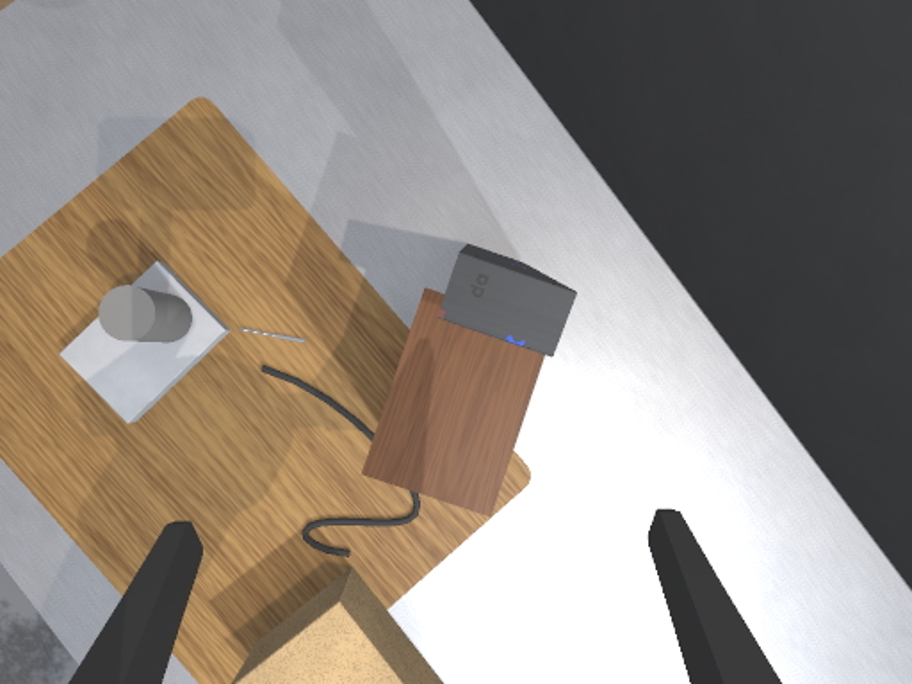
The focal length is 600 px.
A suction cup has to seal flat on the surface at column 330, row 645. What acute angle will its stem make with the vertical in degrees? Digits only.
0
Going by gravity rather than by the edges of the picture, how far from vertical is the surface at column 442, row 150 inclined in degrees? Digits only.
90
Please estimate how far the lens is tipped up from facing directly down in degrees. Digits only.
2
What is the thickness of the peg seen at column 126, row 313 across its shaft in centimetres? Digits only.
3.8
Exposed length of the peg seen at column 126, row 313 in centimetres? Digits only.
6.1
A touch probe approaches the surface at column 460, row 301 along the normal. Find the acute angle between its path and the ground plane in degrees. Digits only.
78
